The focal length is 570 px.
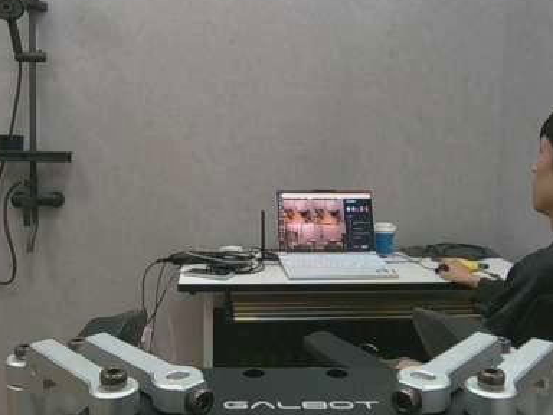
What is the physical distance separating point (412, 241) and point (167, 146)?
104.4 cm

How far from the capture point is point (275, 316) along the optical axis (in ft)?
5.724

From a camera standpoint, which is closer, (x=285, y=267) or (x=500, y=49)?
(x=285, y=267)

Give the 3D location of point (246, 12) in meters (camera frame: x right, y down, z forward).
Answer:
(-0.114, -0.748, 2.128)

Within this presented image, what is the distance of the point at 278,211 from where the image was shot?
2.033m

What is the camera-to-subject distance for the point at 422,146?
7.417 ft

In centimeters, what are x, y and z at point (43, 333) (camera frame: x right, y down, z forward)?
(-90.5, 49.0, 216.3)

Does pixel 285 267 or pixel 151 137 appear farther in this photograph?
pixel 151 137

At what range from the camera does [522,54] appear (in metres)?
2.127

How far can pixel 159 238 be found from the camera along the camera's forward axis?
85.96 inches

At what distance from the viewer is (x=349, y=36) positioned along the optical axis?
2.182 metres

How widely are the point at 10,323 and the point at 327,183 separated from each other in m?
1.350

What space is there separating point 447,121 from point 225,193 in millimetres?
927

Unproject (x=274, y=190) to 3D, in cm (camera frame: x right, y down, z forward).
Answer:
(-1.1, -6.6, 221.3)

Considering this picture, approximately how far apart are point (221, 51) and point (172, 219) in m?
0.676

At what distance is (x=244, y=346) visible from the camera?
2.039 m

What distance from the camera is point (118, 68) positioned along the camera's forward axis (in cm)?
209.8

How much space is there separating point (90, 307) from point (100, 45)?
3.310 ft

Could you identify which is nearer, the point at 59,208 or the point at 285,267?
the point at 285,267

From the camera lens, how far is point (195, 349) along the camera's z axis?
7.268ft

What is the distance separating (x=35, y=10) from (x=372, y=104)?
1325 millimetres
